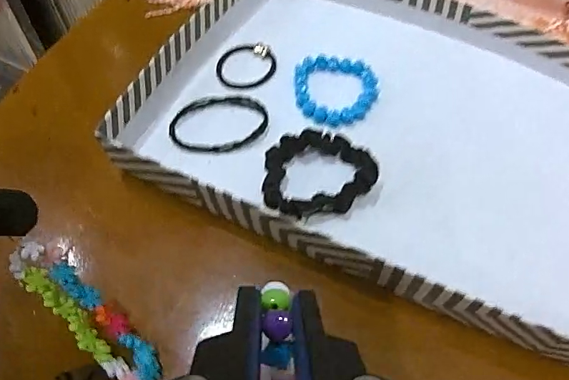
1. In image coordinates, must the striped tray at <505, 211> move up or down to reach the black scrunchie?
up
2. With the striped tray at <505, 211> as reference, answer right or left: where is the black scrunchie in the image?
left
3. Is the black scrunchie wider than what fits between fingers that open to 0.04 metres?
Yes.
